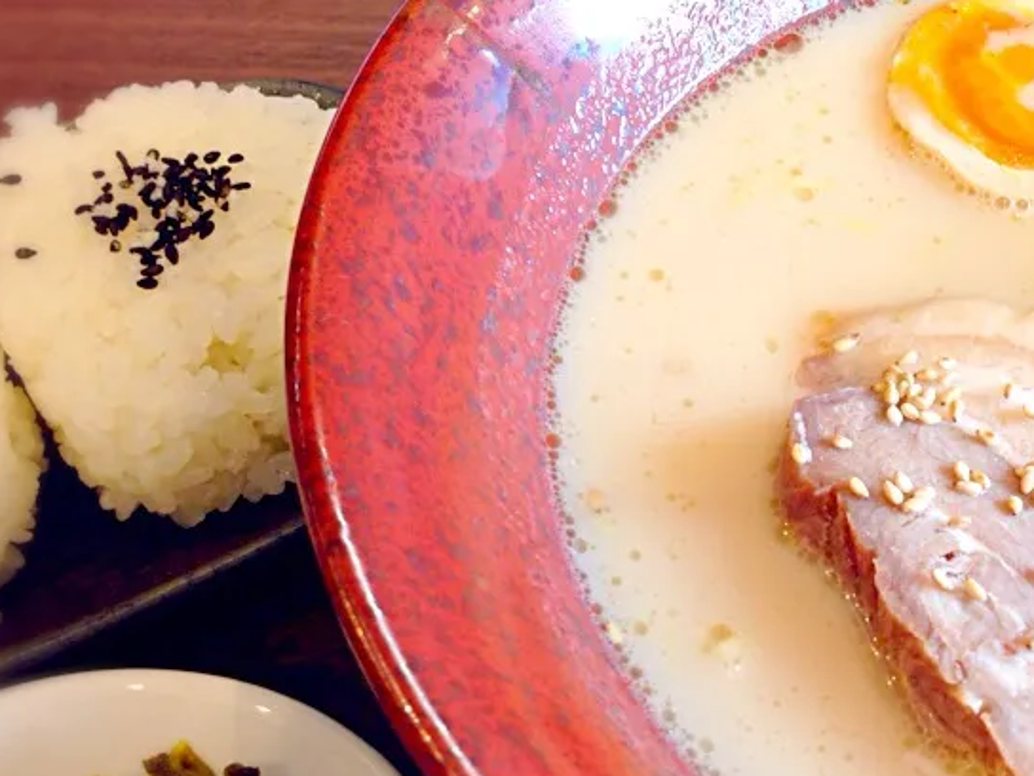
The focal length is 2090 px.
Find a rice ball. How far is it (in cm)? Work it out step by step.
Location: (154, 284)
Edges: (135, 86), (170, 516)
Span in pixels = sqrt((170 - 135)**2 + (516 - 86)**2) = 431 px
True span ~ 6.1 cm
Distance = focal length * true span / span in pixels = 2090 * 6.1 / 431 = 29.6 cm
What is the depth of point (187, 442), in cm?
28.8
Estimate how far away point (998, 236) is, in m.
0.315
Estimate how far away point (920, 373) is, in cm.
28.5
